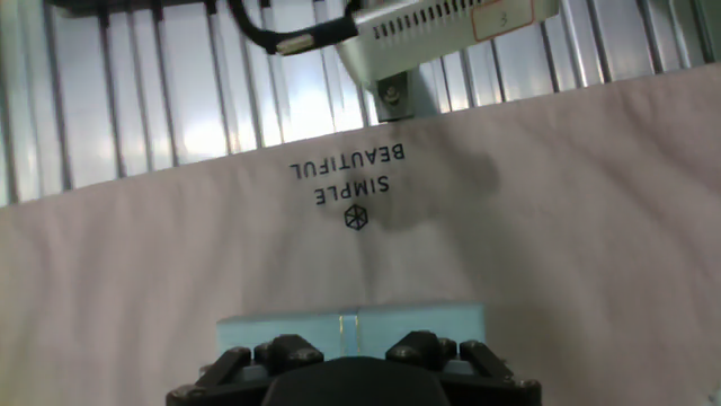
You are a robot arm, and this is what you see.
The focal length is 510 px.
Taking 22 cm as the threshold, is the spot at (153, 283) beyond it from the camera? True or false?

True

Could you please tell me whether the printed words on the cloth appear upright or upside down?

The printed words appear upside down in this view.

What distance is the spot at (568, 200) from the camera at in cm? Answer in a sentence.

Seen from the camera, the spot at (568, 200) lies at a depth of 37.4 cm.

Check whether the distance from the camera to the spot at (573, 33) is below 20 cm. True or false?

False

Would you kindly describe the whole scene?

A dark gripper is at the bottom edge of the view, next to a light blue object with thin gold-coloured lines. Behind it is a pinkish-grey cloth with a small printed logo and lettering. Beyond the cloth is a ridged metallic surface, with a pale vented device and a black cable near the top.

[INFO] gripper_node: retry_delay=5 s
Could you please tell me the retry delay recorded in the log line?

The recorded retry delay is 5 s.

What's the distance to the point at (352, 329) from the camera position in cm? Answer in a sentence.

From where the picture was taken, the point at (352, 329) is about 27.6 cm away.

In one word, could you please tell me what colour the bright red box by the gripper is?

Blue

